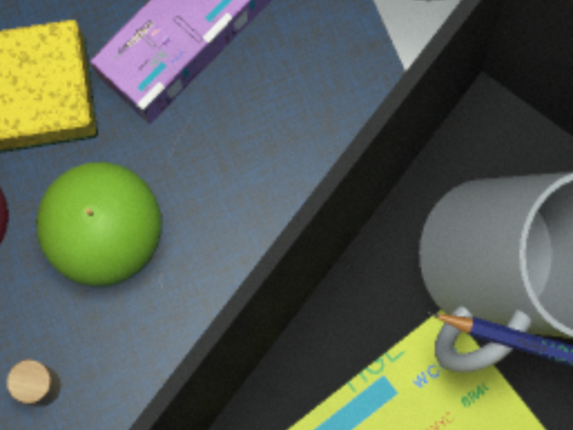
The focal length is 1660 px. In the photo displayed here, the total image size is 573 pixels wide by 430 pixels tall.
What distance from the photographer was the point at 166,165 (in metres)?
0.94

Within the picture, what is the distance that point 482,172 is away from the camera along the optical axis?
0.93m

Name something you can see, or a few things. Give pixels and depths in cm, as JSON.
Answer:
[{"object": "sponge", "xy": [7, 88], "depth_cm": 91.8}]

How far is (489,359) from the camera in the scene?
80.9 cm

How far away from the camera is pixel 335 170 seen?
71.5 cm

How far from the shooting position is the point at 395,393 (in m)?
0.90
